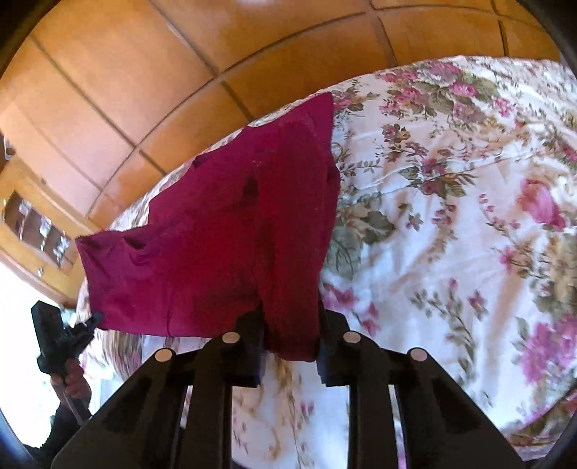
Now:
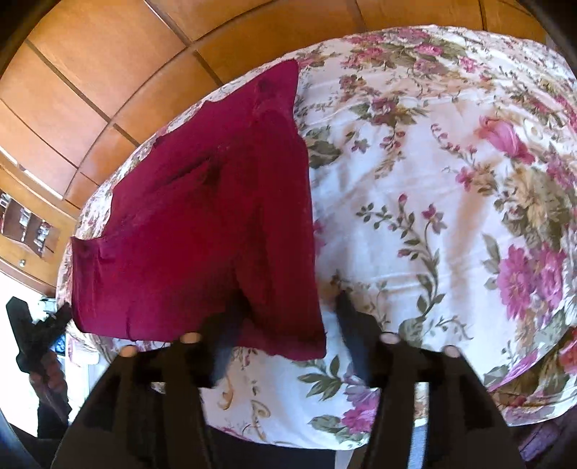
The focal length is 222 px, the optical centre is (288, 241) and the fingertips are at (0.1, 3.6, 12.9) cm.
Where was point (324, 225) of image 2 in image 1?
[379, 309]
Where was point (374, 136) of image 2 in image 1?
[426, 209]
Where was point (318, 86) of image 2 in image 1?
[361, 137]
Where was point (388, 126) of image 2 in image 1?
[439, 197]
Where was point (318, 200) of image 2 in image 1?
[374, 282]
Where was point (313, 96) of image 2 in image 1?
[358, 150]
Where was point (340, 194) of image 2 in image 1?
[394, 277]
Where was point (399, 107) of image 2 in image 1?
[447, 172]
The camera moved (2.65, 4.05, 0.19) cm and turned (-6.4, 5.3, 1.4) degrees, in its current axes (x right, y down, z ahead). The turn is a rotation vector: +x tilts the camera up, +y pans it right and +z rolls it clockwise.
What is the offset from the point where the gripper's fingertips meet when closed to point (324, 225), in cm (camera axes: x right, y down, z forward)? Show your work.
Same point in image 1: (379, 309)
Lens distortion: too large to triangulate
Depth ≈ 14.5 cm
Right of the camera = (x - centre x) * depth / focal length = (324 - 288) * 14.5 / 222 = 2.4 cm
Down from the camera = (y - centre y) * depth / focal length = (225 - 241) * 14.5 / 222 = -1.0 cm
Offset = (right, down, depth) - fingertips = (2.4, -1.0, 14.5) - (0.1, 3.6, 12.9) = (2.3, -4.6, 1.6) cm
Would closing now pinch that exact spot? no
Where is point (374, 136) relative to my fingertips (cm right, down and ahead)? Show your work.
Same point in image 1: (426, 209)
Lens distortion: too large to triangulate
Depth ≈ 15.9 cm
Right of the camera ≈ 7.1 cm
Down from the camera ≈ -8.7 cm
Offset = (right, down, depth) - fingertips = (7.1, -8.7, 15.9) - (0.1, 3.6, 12.9) = (7.0, -12.3, 3.0) cm
Would closing now pinch that exact spot? no
